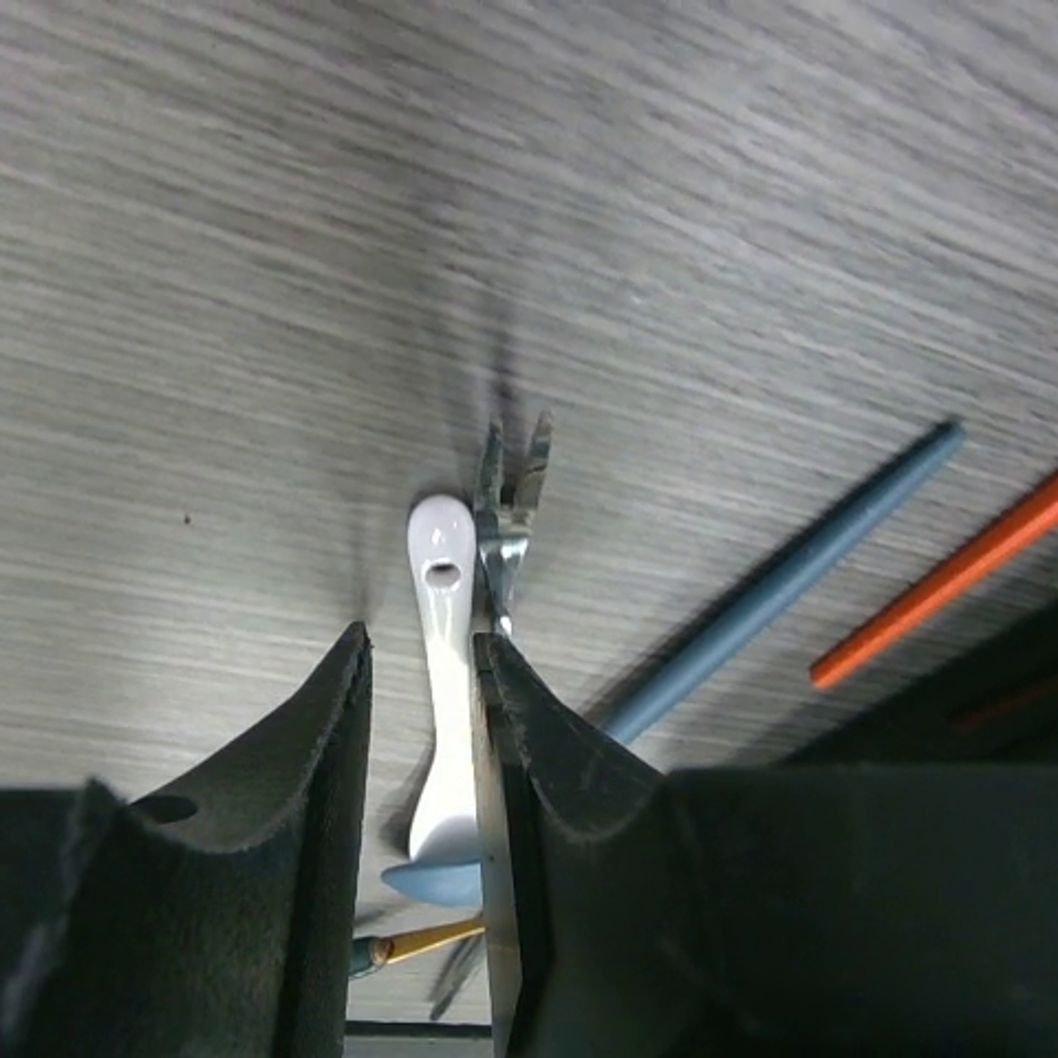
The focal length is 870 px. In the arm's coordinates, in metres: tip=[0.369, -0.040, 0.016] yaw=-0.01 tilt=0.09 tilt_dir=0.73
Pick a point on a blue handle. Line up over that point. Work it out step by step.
Blue handle: at (433, 882)
Going straight down, the gripper lands at: (427, 635)
Gap right in the picture ≈ 0.001 m
Gap up in the picture ≈ -0.093 m
Picture right, in the arm's axes = (cos(yaw), sin(yaw)) = (cos(-0.01), sin(-0.01)) = (1.000, -0.010)
Picture up, in the arm's axes = (-sin(yaw), cos(yaw)) = (0.010, 1.000)
Move = gap right × picture right + gap up × picture up = 0.001 × (1.000, -0.010) + (-0.093) × (0.010, 1.000) = (0.000, -0.093) m
Target = tip + move = (0.369, -0.040) + (0.000, -0.093) = (0.369, -0.133) m
Distance to move = √(0.000² + (-0.093)²) = 0.093 m
Lined up already (within 0.02 m)? 0.093 ≥ 0.02, so no
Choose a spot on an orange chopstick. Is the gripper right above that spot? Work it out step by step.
Orange chopstick: at (1050, 505)
Going straight down, the gripper lands at: (427, 635)
Gap right in the picture ≈ 0.097 m
Gap up in the picture ≈ 0.028 m
Picture right, in the arm's axes = (cos(yaw), sin(yaw)) = (cos(-0.01), sin(-0.01)) = (1.000, -0.010)
Picture up, in the arm's axes = (-sin(yaw), cos(yaw)) = (0.010, 1.000)
Move = gap right × picture right + gap up × picture up = 0.097 × (1.000, -0.010) + 0.028 × (0.010, 1.000) = (0.097, 0.027) m
Target = tip + move = (0.369, -0.040) + (0.097, 0.027) = (0.466, -0.013) m
Distance to move = √(0.097² + 0.027²) = 0.101 m
Lined up (within 0.02 m)? 0.101 ≥ 0.02, so no
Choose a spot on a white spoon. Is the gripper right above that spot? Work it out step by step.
White spoon: at (441, 523)
Going straight down, the gripper lands at: (427, 635)
Gap right in the picture ≈ 0.003 m
Gap up in the picture ≈ 0.027 m
Picture right, in the arm's axes = (cos(yaw), sin(yaw)) = (cos(-0.01), sin(-0.01)) = (1.000, -0.010)
Picture up, in the arm's axes = (-sin(yaw), cos(yaw)) = (0.010, 1.000)
Move = gap right × picture right + gap up × picture up = 0.003 × (1.000, -0.010) + 0.027 × (0.010, 1.000) = (0.003, 0.027) m
Target = tip + move = (0.369, -0.040) + (0.003, 0.027) = (0.372, -0.013) m
Distance to move = √(0.003² + 0.027²) = 0.027 m
Lined up (within 0.02 m)? 0.027 ≥ 0.02, so no
